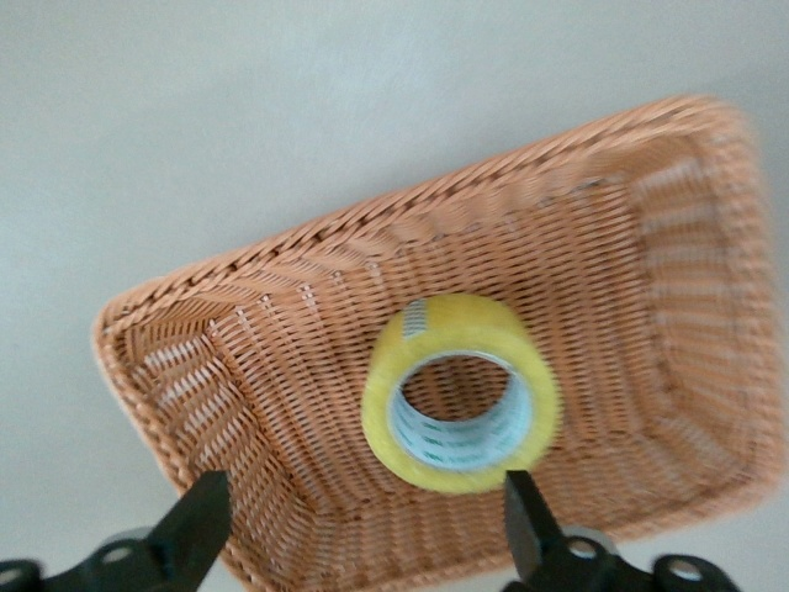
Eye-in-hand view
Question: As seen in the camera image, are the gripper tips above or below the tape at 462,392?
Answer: below

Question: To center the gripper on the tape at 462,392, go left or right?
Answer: right

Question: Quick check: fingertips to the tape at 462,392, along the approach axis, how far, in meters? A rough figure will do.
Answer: 0.16

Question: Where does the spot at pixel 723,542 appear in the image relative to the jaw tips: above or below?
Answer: below

